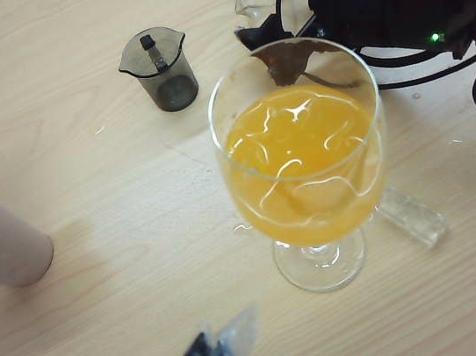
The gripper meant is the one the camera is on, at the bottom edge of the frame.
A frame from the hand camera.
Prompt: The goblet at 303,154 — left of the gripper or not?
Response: no

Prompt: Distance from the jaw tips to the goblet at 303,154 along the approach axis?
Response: 4 inches

